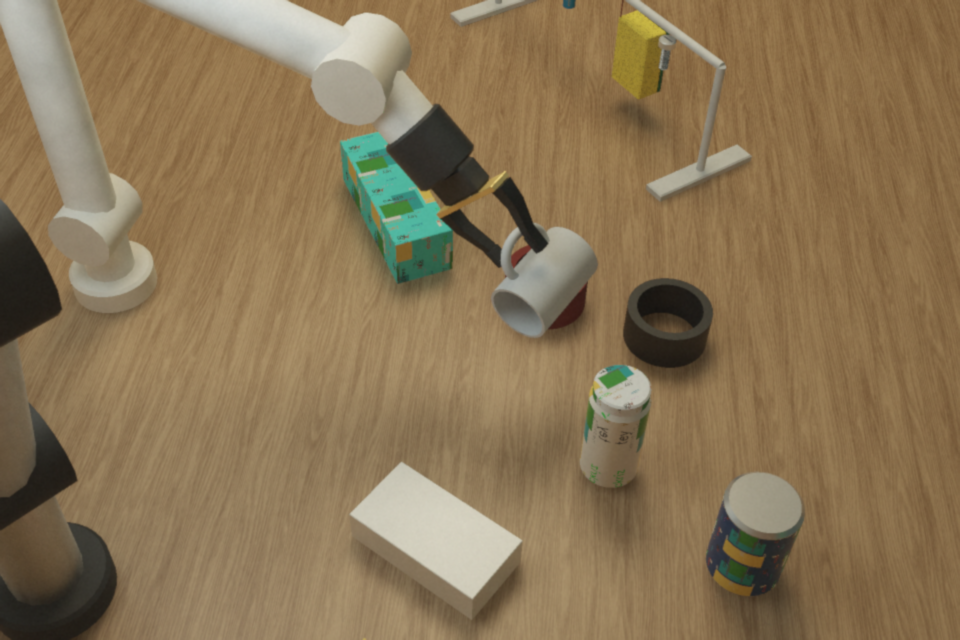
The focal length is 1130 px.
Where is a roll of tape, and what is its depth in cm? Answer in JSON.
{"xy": [670, 303], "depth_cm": 133.7}
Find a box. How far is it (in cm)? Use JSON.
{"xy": [436, 539], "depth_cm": 108.4}
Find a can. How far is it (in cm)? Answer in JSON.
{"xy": [754, 533], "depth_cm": 101.7}
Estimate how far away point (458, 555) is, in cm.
107.3
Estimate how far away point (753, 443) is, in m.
1.221
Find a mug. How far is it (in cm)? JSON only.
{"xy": [542, 280], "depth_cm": 111.4}
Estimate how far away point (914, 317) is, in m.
1.354
